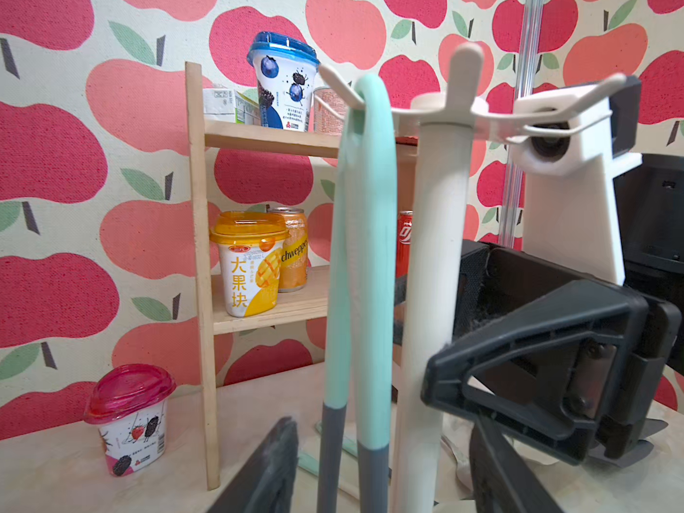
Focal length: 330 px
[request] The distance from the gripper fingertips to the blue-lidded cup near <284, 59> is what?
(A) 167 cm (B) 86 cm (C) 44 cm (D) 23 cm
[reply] C
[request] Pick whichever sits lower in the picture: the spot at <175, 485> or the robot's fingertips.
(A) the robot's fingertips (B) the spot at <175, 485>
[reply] B
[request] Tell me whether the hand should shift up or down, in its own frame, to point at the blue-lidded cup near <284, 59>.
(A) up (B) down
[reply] A
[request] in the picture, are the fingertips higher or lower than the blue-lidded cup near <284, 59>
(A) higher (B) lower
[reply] B
